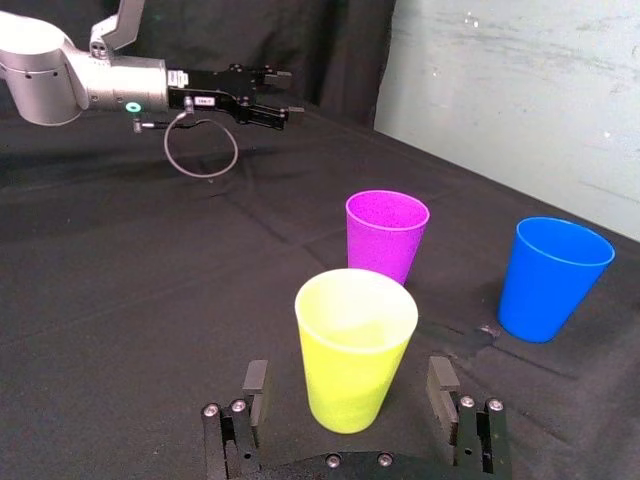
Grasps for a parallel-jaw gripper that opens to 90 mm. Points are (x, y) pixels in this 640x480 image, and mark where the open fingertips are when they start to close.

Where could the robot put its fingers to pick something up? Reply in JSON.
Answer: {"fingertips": [[491, 251], [611, 297]]}

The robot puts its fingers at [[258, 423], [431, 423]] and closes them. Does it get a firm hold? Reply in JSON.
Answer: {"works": false, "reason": "slips"}

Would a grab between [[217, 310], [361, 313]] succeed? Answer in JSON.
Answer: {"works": false, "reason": "finger_hits_object"}

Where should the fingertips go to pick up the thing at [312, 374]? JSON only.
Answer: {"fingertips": [[277, 332], [427, 356]]}

